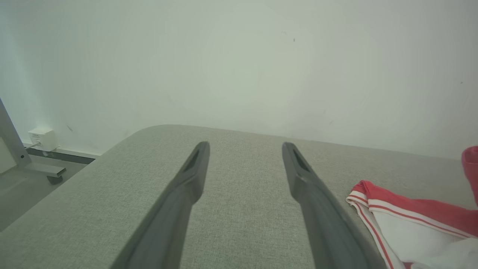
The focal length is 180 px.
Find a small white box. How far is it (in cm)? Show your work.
Position in the image: (43, 137)
Opposite edges: (39, 127), (48, 151)
Apparent size = sqrt((48 - 39)**2 + (151 - 127)**2) = 26 px
Actual size ~ 11.7 cm
Distance = focal length * actual size / apparent size = 180 * 11.7 / 26 = 81.0 cm
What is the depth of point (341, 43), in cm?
52.9
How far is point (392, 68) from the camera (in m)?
0.543
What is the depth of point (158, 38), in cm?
57.6
